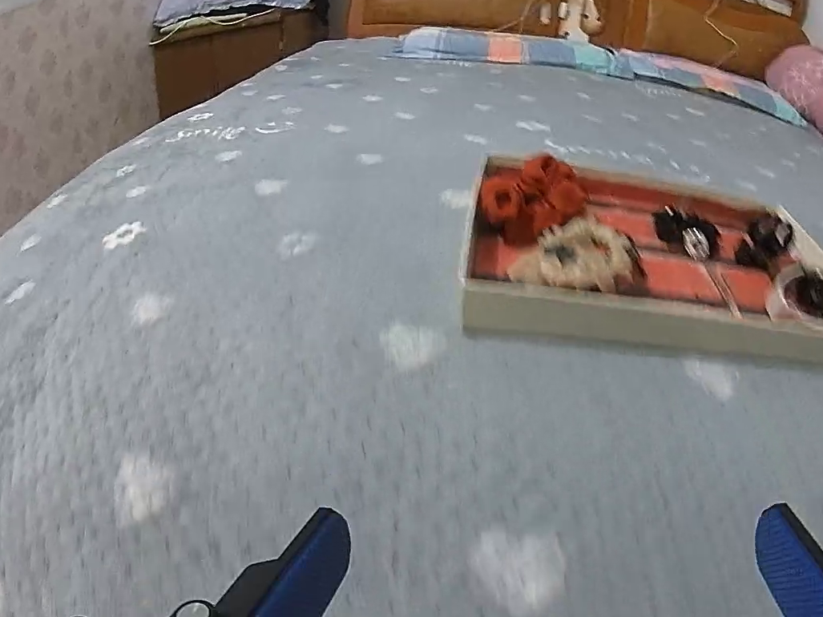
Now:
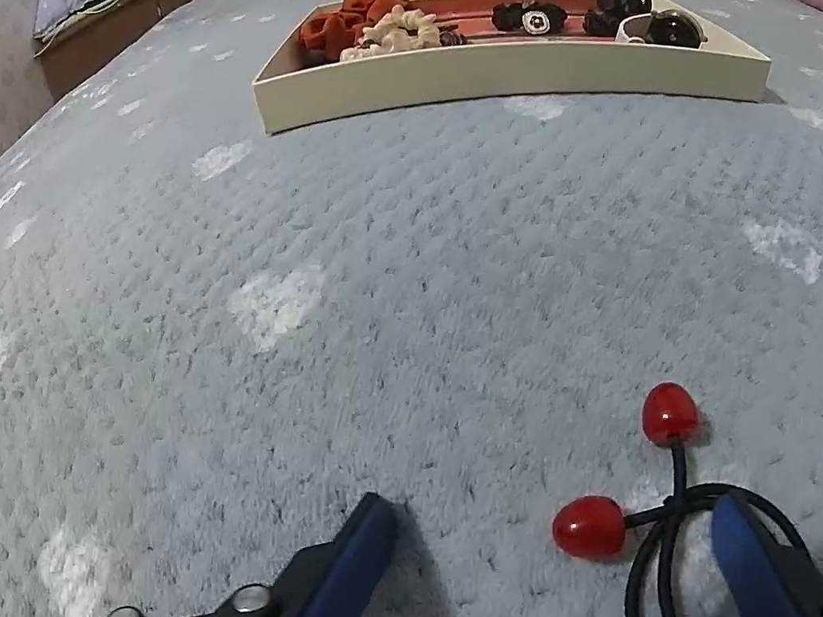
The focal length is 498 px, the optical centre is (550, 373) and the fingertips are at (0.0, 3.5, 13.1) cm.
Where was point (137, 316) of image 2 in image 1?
[359, 534]
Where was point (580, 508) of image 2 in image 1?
out of view
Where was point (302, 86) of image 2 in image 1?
[513, 306]
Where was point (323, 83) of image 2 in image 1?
[533, 309]
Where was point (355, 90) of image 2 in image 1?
[557, 319]
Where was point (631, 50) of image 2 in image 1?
[792, 335]
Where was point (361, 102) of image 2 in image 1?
[560, 332]
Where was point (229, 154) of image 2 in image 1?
[420, 340]
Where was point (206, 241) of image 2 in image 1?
[424, 467]
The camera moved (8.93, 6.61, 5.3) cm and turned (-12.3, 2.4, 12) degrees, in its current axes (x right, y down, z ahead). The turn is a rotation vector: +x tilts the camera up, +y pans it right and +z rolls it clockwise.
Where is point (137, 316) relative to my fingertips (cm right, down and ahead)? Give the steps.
In image 1: (359, 534)
Lens distortion: too large to triangulate
Estimated depth: about 14.8 cm
Right of the camera: about -16.7 cm
Down from the camera: about -2.3 cm
From the fingertips = (right, down, depth) - fingertips = (-16.7, -2.3, 14.8) - (0.0, 3.5, 13.1) = (-16.7, -5.8, 1.7) cm
Would closing now pinch that exact spot? no
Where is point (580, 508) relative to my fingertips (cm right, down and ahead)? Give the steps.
In image 1: out of view, so can't triangulate
Estimated depth: about 10.6 cm
Right of the camera = (x - centre x) * depth / focal length = (580 - 550) * 10.6 / 498 = 0.6 cm
Down from the camera = (y - centre y) * depth / focal length = (508 - 373) * 10.6 / 498 = 2.9 cm
From the fingertips = (right, down, depth) - fingertips = (0.6, 2.9, 10.6) - (0.0, 3.5, 13.1) = (0.6, -0.6, -2.5) cm
Would closing now pinch that exact spot? maybe
